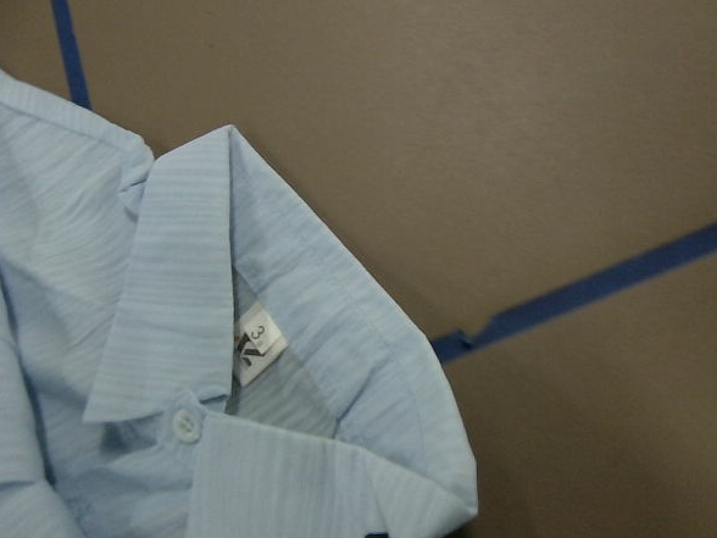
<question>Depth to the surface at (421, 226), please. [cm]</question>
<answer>Roughly 22.7 centimeters</answer>
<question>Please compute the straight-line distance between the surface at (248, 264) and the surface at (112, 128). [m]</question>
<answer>Roughly 0.109 meters</answer>
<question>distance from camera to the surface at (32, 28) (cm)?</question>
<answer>Roughly 31.2 centimeters</answer>
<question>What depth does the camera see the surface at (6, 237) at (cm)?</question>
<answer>Roughly 26.6 centimeters</answer>
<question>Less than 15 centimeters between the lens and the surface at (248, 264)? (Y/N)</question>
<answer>N</answer>
